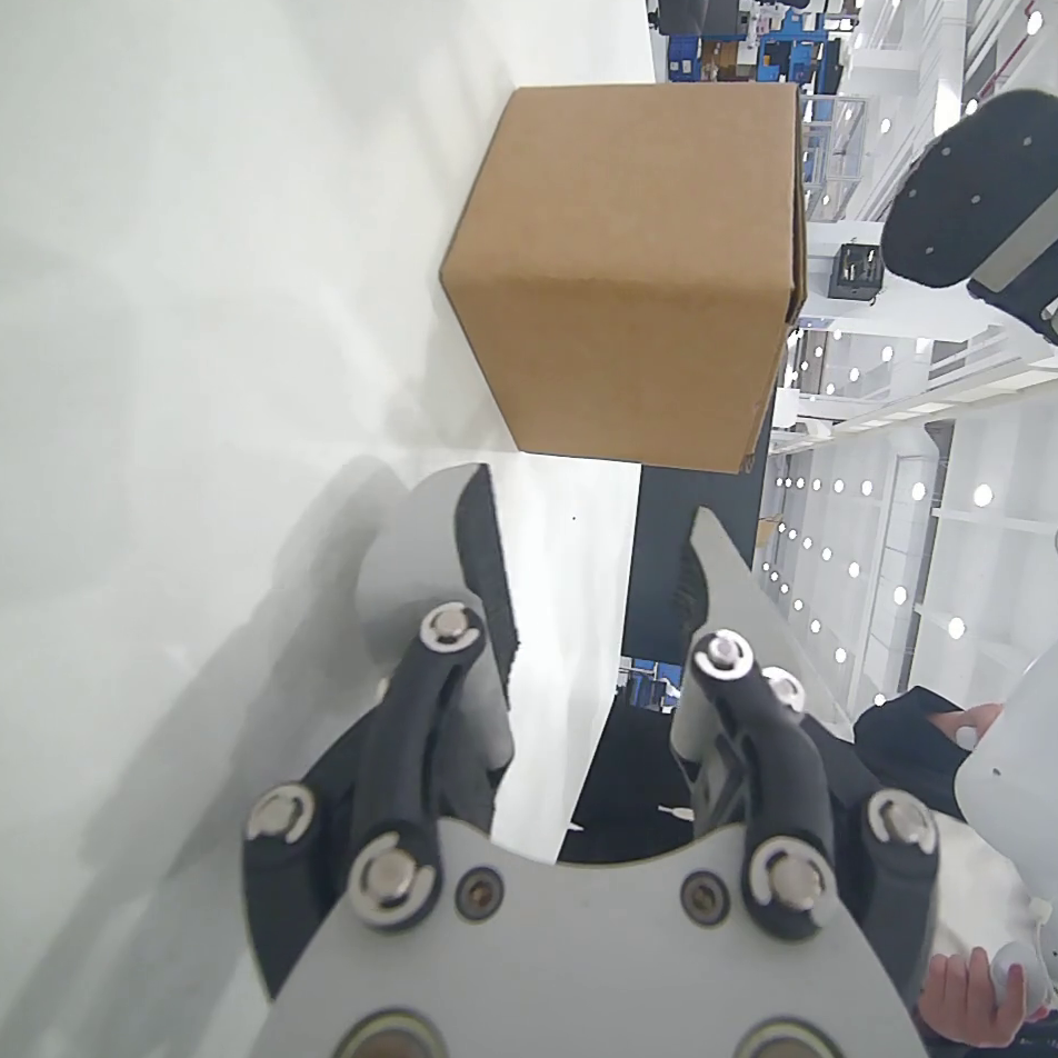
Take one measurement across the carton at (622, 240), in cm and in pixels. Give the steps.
Real size ≈ 10.9 cm
Endpoints: (622, 85), (622, 461)
Size in the image = 461 - 85 = 376 px
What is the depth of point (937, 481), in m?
5.710
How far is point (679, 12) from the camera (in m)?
3.581
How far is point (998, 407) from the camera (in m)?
5.489
